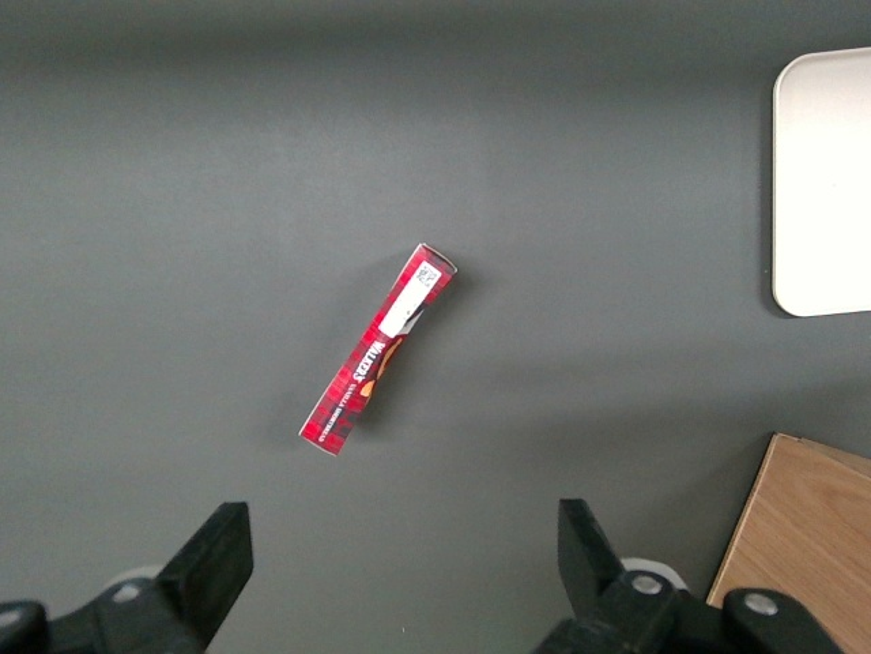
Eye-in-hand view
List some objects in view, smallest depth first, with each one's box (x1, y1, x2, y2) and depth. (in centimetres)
- red plaid box: [299, 244, 456, 455]; 47.3 cm
- white plastic tray: [773, 48, 871, 316]; 53.2 cm

